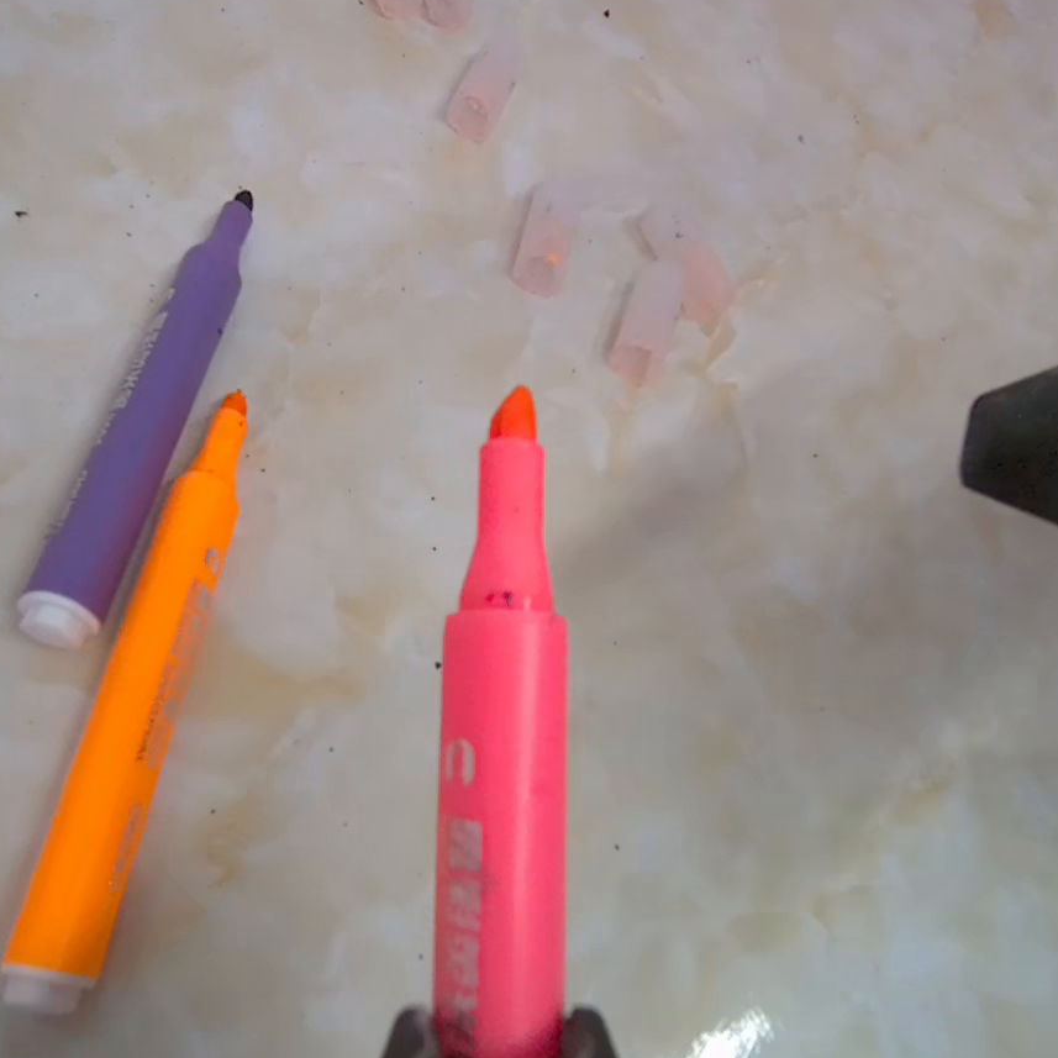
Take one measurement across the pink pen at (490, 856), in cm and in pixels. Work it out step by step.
Actual span ≈ 1.3 cm
Edge pixels: (439, 856), (565, 858)
Span in the image = sqrt((565 - 439)^2 + (858 - 856)^2) = 126 px
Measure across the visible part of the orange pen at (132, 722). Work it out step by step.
Actual span ≈ 12.0 cm
Edge pixels: (37, 1010), (241, 396)
Span in the image = sqrt((241 - 37)^2 + (1010 - 396)^2) = 647 px
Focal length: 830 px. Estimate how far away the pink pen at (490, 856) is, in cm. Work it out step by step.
Depth = focal length * actual span / span in the image = 830 * 1.3 / 126 = 8.6 cm
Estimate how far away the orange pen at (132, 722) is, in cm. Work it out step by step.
Depth = focal length * actual span / span in the image = 830 * 12.0 / 647 = 15.4 cm
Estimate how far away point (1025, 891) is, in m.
0.214
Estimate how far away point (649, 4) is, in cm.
33.0
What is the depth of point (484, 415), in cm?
22.5
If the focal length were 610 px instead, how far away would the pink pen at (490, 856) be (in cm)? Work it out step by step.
Depth = focal length * actual span / span in the image = 610 * 1.3 / 126 = 6.3 cm
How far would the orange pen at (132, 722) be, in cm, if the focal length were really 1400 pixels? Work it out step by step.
Depth = focal length * actual span / span in the image = 1400 * 12.0 / 647 = 26.0 cm
